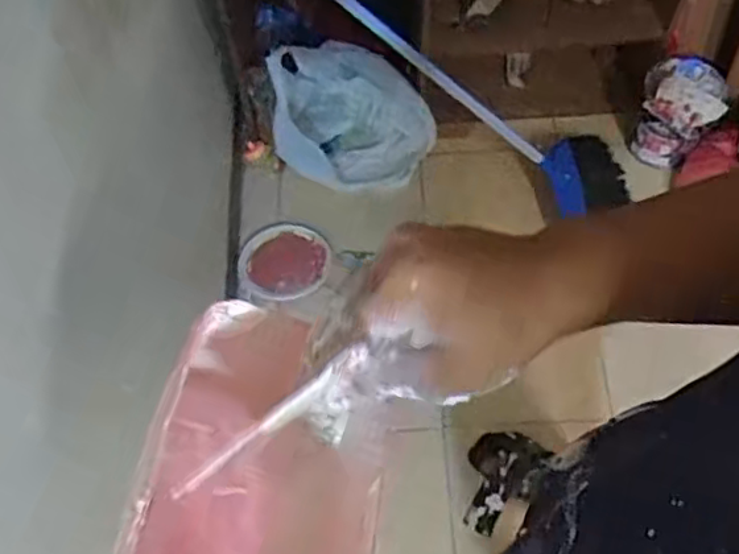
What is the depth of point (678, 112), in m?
1.408
